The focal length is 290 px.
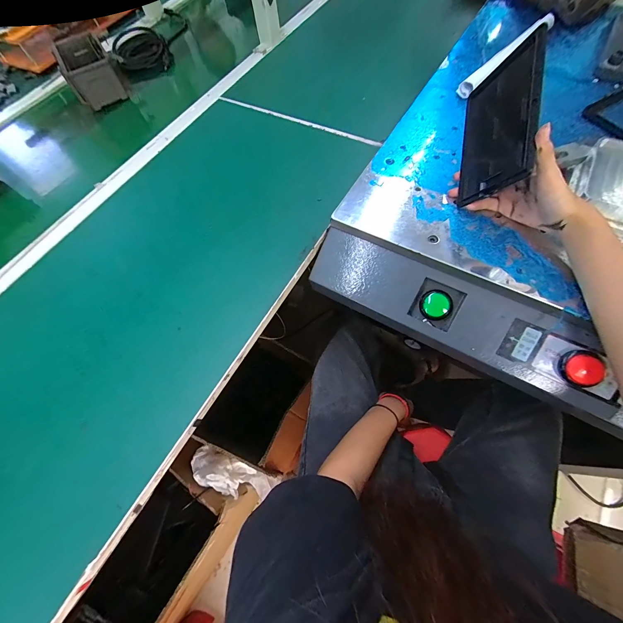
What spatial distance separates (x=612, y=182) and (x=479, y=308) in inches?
8.95

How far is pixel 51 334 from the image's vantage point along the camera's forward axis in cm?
48.9

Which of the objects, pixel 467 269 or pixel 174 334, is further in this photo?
pixel 174 334

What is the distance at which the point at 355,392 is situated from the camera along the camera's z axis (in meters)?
0.549

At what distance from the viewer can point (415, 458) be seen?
0.471m

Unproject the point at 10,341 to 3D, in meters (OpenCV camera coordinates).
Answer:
(-0.478, 0.047, 0.457)

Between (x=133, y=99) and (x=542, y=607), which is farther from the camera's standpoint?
(x=133, y=99)

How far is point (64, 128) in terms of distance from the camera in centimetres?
85.4

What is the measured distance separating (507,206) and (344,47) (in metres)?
0.696

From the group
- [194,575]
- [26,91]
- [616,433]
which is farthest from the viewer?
[26,91]

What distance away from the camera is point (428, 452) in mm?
549

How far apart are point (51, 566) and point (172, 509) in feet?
1.113

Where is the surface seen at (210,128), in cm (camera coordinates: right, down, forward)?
(-21.3, -38.5, 60.7)

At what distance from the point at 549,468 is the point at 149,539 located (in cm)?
84.8

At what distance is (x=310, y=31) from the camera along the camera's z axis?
0.809m

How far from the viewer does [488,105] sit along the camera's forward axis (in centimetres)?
37.1

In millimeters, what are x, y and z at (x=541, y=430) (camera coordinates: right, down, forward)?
(402, 208, 503)

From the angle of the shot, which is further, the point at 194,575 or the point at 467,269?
the point at 194,575

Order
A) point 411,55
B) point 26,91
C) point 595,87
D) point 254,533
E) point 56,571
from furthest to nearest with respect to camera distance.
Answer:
1. point 26,91
2. point 411,55
3. point 595,87
4. point 56,571
5. point 254,533

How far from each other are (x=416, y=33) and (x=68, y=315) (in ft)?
3.277

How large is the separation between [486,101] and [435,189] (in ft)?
0.381

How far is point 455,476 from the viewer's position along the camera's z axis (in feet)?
1.501

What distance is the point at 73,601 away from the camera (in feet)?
0.989
